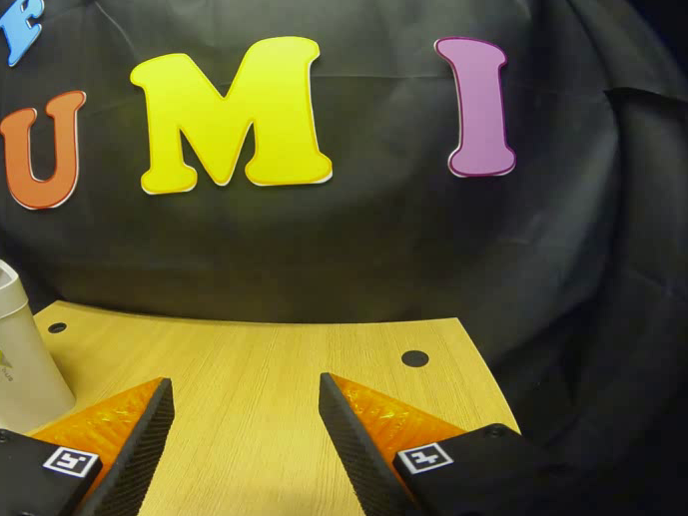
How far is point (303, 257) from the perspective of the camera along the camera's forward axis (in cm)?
59.2

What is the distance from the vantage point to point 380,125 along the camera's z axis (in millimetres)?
484

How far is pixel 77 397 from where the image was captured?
36.5 centimetres

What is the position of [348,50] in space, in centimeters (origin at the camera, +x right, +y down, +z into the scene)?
(3.9, -38.9, 43.3)

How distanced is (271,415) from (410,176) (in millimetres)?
499

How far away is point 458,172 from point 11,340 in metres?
0.766

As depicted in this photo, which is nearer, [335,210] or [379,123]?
[379,123]

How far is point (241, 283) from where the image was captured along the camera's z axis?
0.620m

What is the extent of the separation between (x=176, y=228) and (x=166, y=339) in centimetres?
28.5

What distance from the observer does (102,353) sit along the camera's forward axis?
19.46 inches

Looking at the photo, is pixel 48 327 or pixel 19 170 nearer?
pixel 19 170

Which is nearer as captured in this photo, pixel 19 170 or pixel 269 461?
pixel 269 461

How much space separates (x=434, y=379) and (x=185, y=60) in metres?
0.796

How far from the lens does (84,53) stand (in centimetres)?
36.2

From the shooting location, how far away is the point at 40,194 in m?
0.462

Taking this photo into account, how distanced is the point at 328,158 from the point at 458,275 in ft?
1.257

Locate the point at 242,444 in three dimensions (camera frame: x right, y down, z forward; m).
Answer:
(-0.123, 0.317, 0.379)

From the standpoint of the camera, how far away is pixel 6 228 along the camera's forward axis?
18.68 inches

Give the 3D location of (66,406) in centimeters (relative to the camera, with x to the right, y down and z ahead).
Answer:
(-42.8, 30.5, 32.2)

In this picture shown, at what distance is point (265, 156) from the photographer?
490mm

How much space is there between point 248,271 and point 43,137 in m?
0.595
